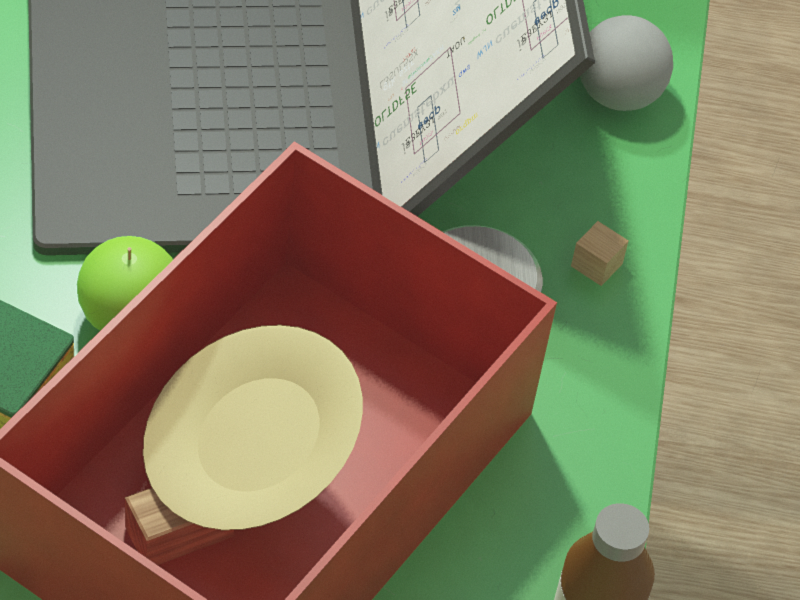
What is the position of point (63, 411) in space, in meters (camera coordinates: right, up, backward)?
(-0.200, -0.066, -1.536)

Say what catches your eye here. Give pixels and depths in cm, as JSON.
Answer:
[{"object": "plate", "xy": [253, 427], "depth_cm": 157.3}, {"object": "block", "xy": [599, 253], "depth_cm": 172.1}]

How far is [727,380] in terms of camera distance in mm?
2728

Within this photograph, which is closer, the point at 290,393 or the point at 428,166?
the point at 290,393

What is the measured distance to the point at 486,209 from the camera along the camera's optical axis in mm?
1768

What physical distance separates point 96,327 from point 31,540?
0.630ft

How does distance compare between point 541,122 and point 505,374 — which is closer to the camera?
point 505,374

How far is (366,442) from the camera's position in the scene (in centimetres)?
164.1

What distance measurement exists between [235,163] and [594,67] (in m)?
0.258

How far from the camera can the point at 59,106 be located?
1774 millimetres

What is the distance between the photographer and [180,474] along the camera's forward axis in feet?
5.127

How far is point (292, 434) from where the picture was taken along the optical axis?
1.561 meters

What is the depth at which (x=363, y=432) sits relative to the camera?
164.5 cm

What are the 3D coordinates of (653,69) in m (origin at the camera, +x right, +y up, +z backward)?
(0.175, 0.159, -1.787)

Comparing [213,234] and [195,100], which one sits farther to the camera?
[195,100]

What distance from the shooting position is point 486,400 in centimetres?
155.5

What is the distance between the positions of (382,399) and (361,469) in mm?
56

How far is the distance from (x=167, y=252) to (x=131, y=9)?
0.212 m
